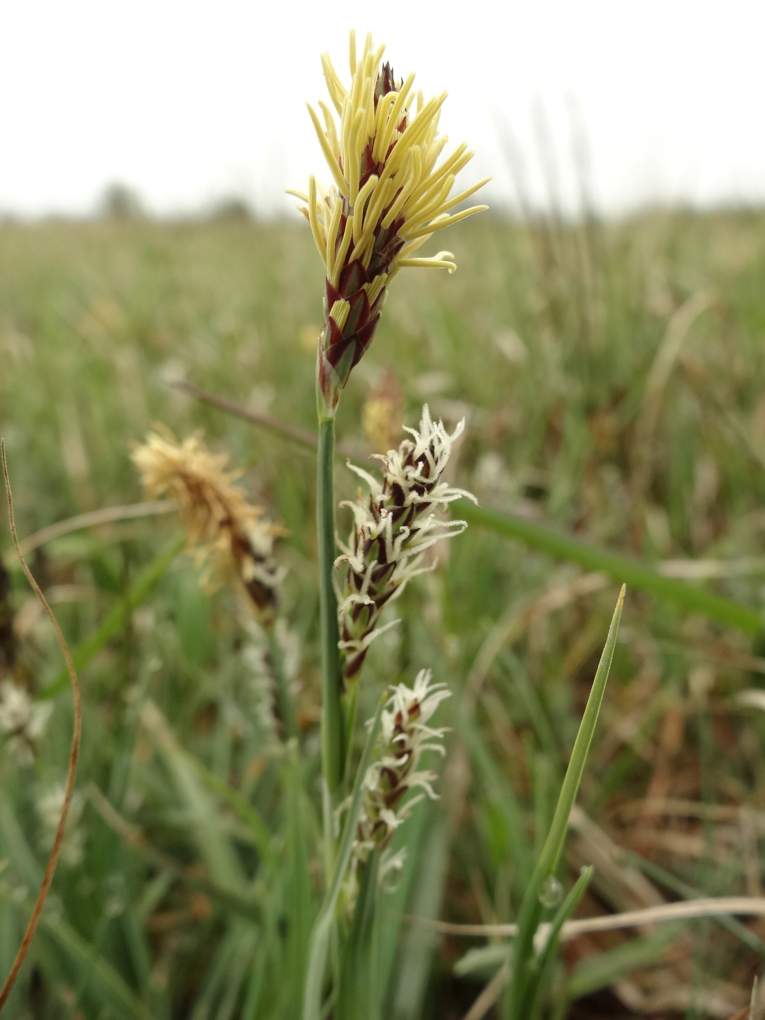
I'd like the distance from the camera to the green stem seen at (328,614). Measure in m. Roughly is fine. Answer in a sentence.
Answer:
From where the picture was taken, the green stem seen at (328,614) is about 0.05 m away.
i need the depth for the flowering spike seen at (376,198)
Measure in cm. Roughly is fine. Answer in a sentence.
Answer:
From the lens, the flowering spike seen at (376,198) is about 5 cm away.
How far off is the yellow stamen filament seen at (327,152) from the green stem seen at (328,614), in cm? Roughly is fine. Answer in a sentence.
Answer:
A straight line from the green stem seen at (328,614) to the yellow stamen filament seen at (327,152) would be 3 cm long.
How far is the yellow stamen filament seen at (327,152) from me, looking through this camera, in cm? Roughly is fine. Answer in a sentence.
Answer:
In this image, the depth of the yellow stamen filament seen at (327,152) is roughly 5 cm.
